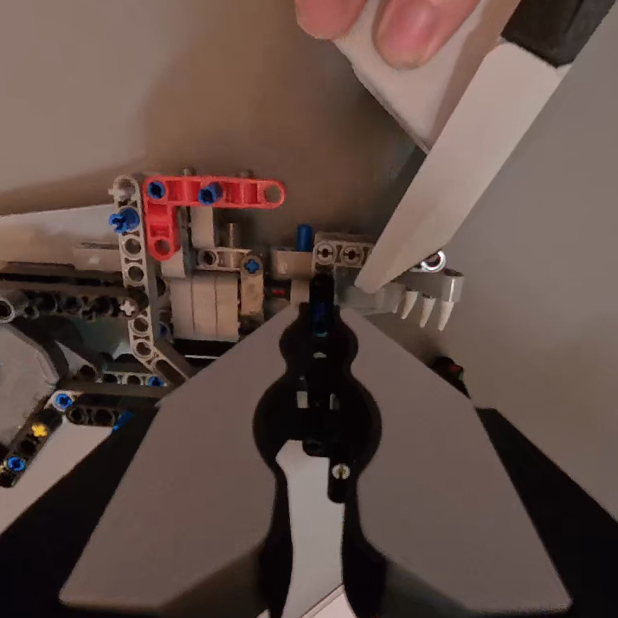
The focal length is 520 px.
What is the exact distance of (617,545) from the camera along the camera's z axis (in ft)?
0.223

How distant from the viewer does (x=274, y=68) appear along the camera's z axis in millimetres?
186

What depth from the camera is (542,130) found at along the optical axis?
0.632 ft

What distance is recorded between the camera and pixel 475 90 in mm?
115

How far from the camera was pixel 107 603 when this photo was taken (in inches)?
2.40

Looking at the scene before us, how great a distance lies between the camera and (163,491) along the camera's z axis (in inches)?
3.04

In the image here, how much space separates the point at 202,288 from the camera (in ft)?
0.552

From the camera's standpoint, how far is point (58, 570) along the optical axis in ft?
0.213

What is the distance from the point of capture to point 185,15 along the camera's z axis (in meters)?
0.182
